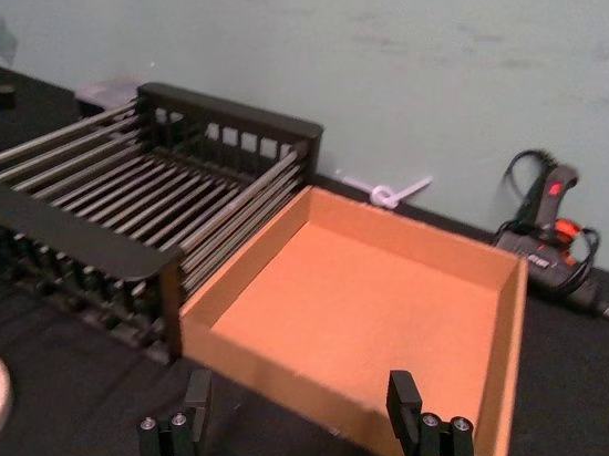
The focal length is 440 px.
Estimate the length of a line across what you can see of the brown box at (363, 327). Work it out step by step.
Real size ≈ 20.1 cm
Opposite edges: (214, 275), (515, 380)
Size in the image = sqrt((515 - 214)^2 + (380 - 275)^2) = 319 px
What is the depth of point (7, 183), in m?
0.362
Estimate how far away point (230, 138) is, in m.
0.562
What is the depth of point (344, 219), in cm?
41.5
